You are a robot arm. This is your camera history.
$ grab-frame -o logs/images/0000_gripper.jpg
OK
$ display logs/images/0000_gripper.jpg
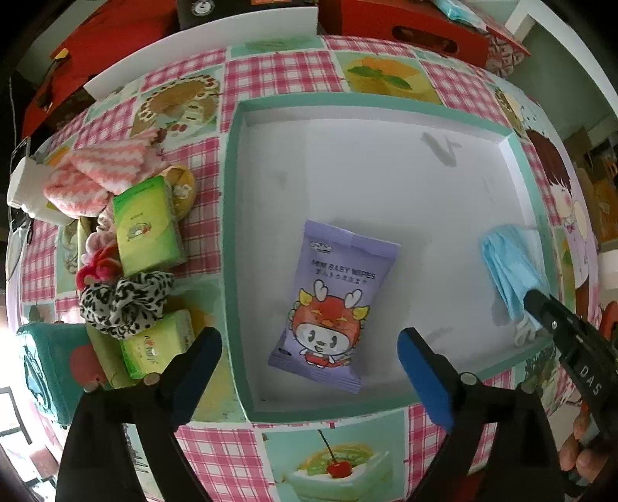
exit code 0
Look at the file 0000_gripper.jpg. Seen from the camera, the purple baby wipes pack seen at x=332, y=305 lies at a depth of 14.0 centimeters.
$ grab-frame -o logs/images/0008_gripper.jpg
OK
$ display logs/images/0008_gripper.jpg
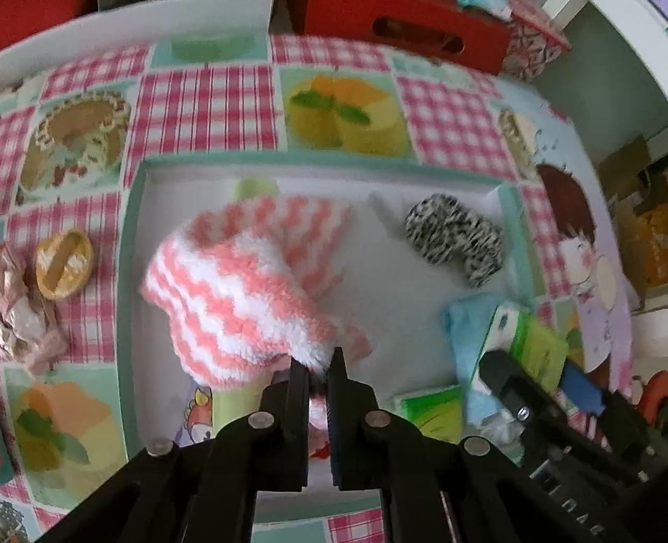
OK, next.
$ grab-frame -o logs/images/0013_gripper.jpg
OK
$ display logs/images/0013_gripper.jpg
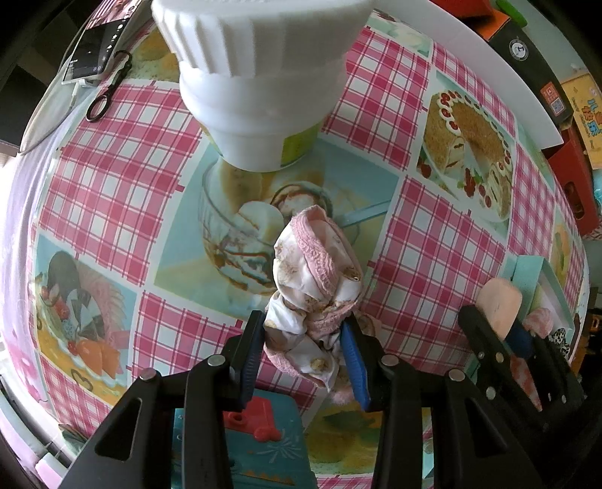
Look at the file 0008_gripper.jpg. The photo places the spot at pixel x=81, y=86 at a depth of 19.8 centimeters.
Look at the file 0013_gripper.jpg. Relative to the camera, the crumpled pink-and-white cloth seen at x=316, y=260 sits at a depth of 9.7 centimeters.
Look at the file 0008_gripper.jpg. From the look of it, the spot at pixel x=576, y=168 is 33.5 centimeters from the camera.
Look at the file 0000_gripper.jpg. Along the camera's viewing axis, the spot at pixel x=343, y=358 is 13.2 centimeters out.
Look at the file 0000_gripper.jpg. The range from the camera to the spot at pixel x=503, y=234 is 14.9 centimeters.
